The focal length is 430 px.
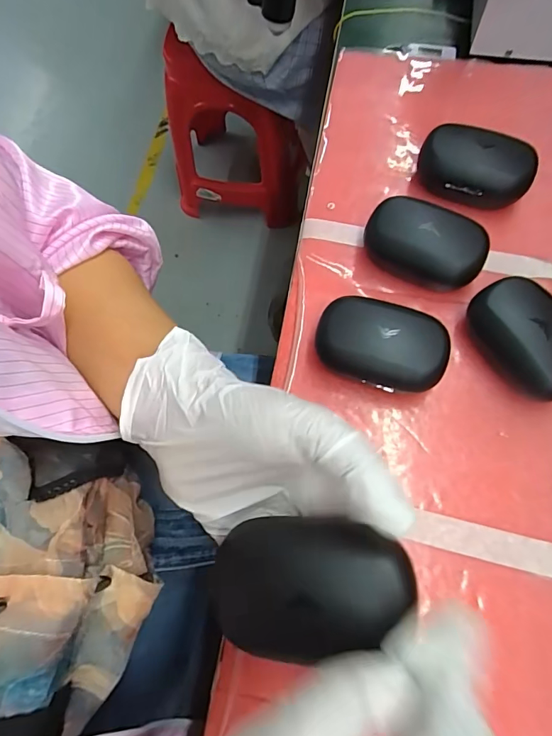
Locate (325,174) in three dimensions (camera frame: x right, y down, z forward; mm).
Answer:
(43, -169, 376)

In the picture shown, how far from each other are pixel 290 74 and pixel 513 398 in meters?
0.84

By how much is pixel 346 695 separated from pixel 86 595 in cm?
11.5

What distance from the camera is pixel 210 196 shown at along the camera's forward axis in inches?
48.47

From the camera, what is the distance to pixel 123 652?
0.741ft

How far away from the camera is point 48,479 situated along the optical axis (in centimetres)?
17.7

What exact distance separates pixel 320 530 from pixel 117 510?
4.77 inches

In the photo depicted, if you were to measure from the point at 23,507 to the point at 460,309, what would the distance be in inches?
11.66

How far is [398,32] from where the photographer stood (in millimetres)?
460

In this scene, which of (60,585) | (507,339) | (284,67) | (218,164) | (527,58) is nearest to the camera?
(60,585)

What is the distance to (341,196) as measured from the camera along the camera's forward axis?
36.5cm

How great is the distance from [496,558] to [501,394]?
0.10m

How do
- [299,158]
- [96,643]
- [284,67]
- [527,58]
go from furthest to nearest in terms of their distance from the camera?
1. [299,158]
2. [284,67]
3. [527,58]
4. [96,643]

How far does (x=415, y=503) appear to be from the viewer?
269mm

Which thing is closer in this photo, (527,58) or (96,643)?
(96,643)

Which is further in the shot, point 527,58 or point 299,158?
point 299,158

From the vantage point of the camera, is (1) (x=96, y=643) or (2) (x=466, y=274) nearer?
(1) (x=96, y=643)

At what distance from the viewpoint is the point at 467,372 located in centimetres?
30.3

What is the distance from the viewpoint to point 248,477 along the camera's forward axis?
0.629ft

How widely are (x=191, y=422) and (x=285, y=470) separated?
0.05 metres

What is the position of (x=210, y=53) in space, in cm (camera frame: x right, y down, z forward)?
(-13.2, -63.3, 86.4)

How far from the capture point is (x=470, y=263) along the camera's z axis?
29.8 cm

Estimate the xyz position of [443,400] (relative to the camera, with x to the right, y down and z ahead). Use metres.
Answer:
(0.115, 0.022, 0.295)
